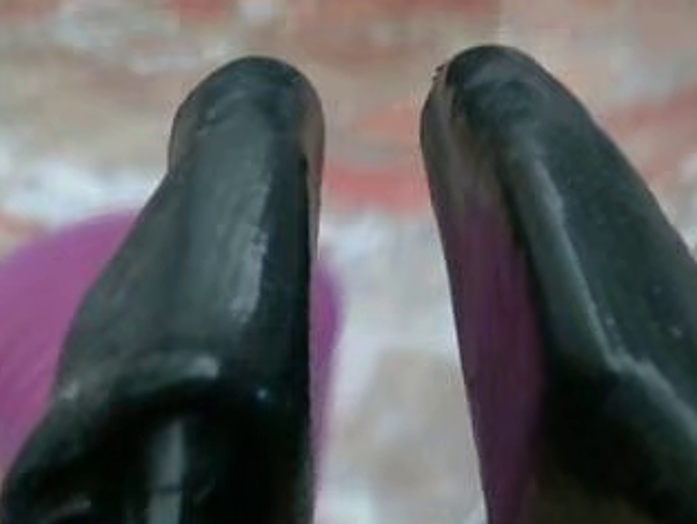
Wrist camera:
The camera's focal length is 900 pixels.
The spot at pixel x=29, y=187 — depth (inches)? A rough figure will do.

About 15 inches.

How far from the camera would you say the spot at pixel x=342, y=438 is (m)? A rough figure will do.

Somewhere near 0.26 metres.

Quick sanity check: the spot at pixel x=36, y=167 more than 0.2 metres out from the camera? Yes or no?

yes

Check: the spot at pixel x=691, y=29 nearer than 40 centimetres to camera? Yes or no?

no

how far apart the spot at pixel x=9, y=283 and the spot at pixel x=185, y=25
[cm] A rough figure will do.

That's roughly 43 centimetres.

